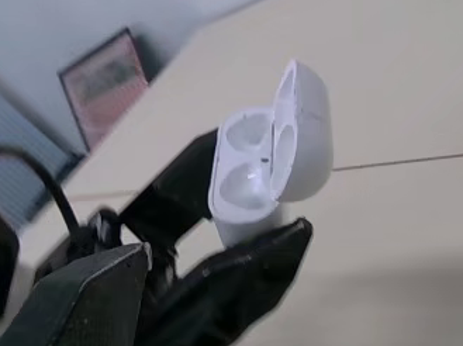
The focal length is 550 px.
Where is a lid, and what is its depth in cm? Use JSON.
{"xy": [300, 130], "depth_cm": 15.2}
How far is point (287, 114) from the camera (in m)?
0.160
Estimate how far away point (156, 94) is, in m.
0.818
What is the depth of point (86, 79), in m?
1.143
